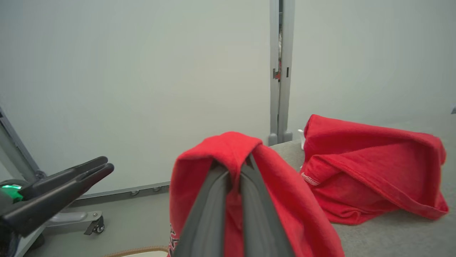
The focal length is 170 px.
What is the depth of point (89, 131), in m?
0.63
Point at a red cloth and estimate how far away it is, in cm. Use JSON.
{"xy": [371, 169], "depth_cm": 21.8}
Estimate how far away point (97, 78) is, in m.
0.56
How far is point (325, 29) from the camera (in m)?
0.58
